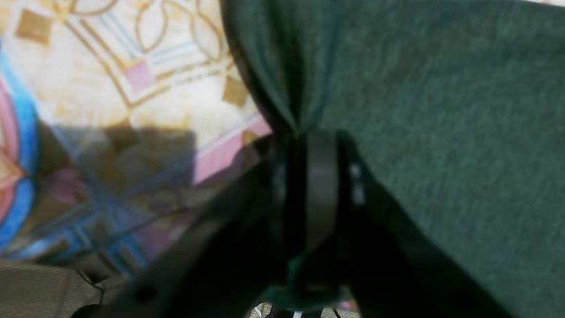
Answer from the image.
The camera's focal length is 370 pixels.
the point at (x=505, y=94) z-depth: 11.8 cm
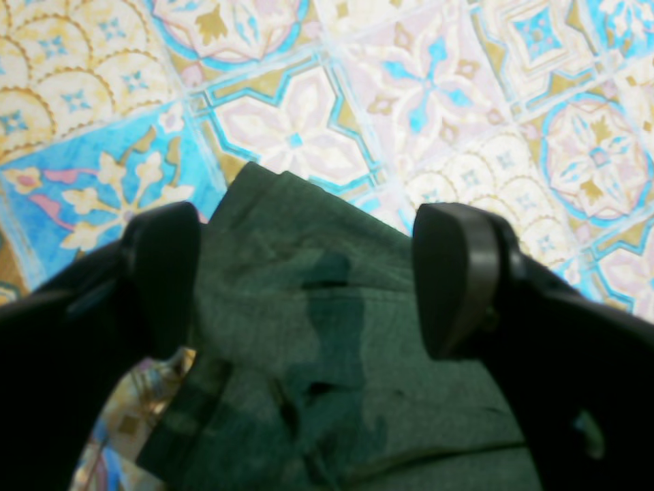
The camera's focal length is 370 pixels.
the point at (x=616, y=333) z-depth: 5.5 cm
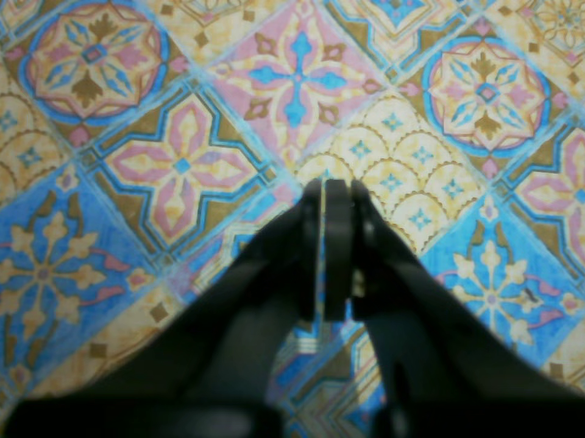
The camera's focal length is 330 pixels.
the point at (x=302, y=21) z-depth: 22.0 cm
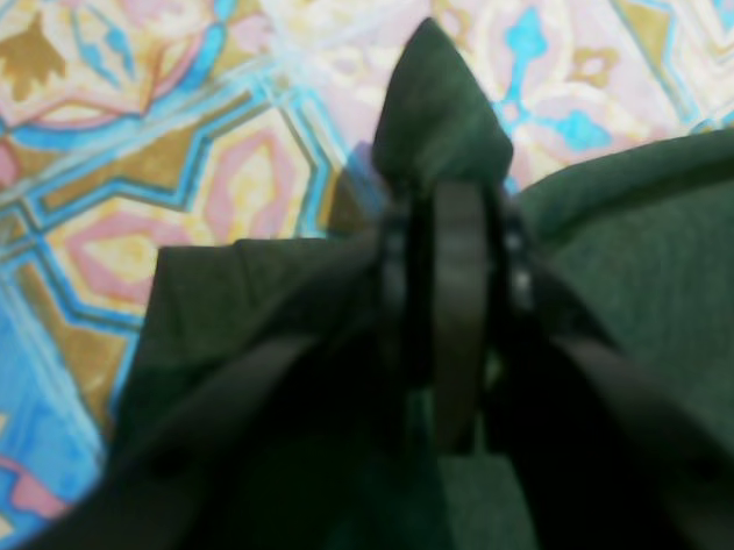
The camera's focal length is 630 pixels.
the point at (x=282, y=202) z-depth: 16.9 cm
